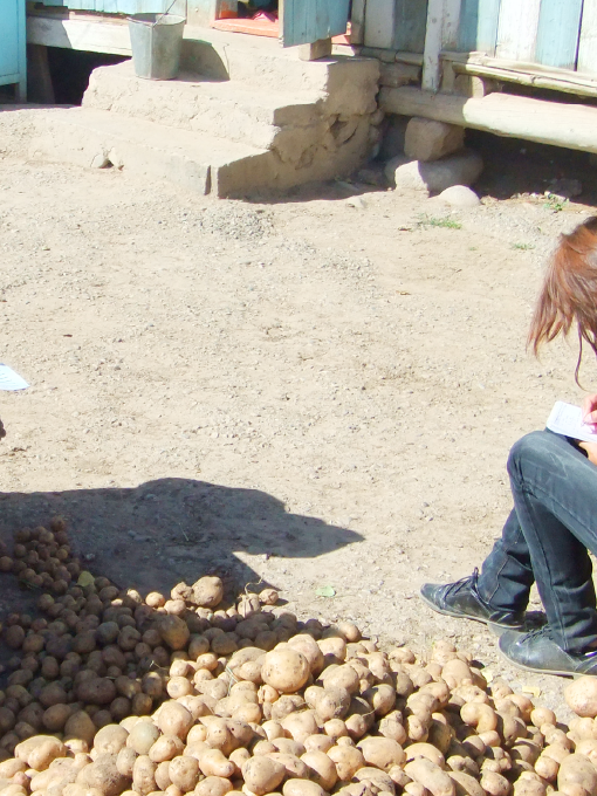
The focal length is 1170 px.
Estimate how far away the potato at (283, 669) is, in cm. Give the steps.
Edges: (261, 670), (310, 670)
True size ≈ 12.1 cm
Apparent size = 310 - 261 = 49 px
Distance from the camera = focal length * true size / apparent size = 1170 * 12.1 / 49 = 288.9 cm
